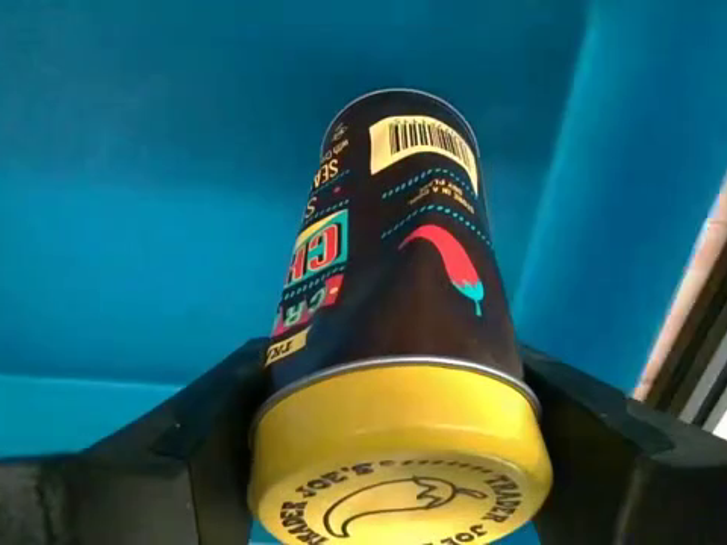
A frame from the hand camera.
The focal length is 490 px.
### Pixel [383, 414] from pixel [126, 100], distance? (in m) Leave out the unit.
0.145

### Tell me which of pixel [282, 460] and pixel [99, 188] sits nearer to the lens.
pixel [282, 460]

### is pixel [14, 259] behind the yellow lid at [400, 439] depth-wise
yep

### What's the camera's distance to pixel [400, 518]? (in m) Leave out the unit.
0.078

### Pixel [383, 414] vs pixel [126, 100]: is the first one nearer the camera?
yep

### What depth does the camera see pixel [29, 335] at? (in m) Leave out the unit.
0.196

